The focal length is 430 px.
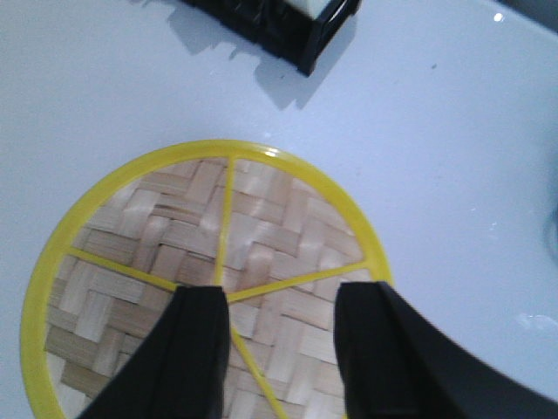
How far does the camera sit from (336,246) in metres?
0.262

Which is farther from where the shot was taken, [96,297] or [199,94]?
[199,94]

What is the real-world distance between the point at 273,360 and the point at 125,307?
0.275 feet

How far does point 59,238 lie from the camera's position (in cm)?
25.1

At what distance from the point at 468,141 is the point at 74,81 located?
0.427 m

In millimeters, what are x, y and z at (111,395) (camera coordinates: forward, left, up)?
(73, 28, -33)

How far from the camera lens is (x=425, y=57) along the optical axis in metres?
0.507

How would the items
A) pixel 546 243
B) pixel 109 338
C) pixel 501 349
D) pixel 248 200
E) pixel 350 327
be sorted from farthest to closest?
pixel 546 243, pixel 501 349, pixel 248 200, pixel 109 338, pixel 350 327

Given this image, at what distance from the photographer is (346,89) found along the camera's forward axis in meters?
0.481

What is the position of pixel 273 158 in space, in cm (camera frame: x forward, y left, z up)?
(27.9, 0.2, 2.7)

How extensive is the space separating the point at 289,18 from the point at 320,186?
271 mm

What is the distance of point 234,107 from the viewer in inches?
18.16

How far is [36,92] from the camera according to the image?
1.458 ft

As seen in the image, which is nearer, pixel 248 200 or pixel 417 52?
pixel 248 200

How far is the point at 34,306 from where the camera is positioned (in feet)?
0.785

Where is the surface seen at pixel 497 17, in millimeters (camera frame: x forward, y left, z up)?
(539, -275, 226)

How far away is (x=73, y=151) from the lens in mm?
427

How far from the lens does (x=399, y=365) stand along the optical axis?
3.29 inches

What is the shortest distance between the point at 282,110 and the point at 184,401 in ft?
1.360

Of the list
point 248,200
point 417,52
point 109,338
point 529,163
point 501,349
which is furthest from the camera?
point 417,52

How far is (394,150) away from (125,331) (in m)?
0.334

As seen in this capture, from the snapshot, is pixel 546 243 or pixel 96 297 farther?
pixel 546 243

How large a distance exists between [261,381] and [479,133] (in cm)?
38.2
